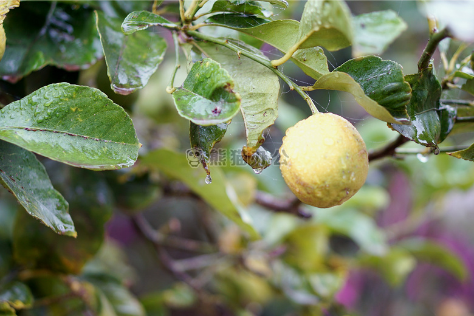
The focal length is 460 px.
The green leaf at x=278, y=39 has a depth from the camera of 13.0 inches.
The distance of the green leaf at x=278, y=39 from the spot at pixel x=91, y=106 is about 5.5 inches.
Looking through the camera, the curled leaf at x=207, y=95 is about 11.6 inches away.
In the depth comparison of the thin stalk at x=259, y=61 and the spot at pixel x=28, y=55, the closer one is the thin stalk at x=259, y=61.
The thin stalk at x=259, y=61 lies at a distance from the yellow lemon at x=323, y=160 of about 3.4 inches.
